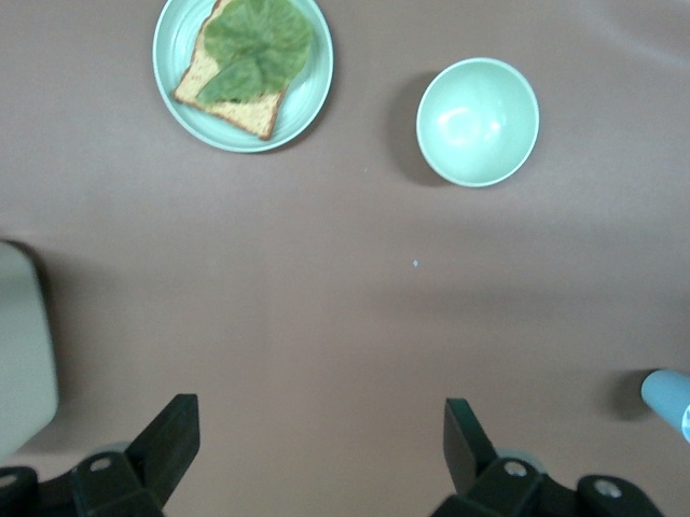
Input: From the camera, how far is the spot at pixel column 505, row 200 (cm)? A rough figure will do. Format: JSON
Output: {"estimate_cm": 52}
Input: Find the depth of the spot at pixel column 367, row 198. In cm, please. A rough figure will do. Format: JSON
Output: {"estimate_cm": 52}
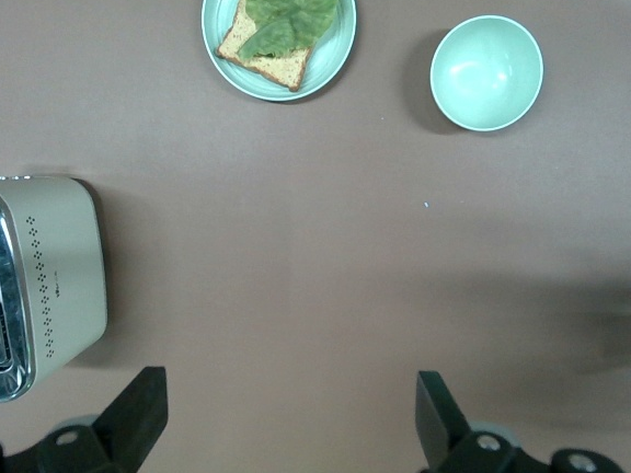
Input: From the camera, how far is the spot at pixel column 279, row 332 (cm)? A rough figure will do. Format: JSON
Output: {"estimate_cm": 63}
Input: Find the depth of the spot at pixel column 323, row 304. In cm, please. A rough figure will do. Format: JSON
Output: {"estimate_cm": 62}
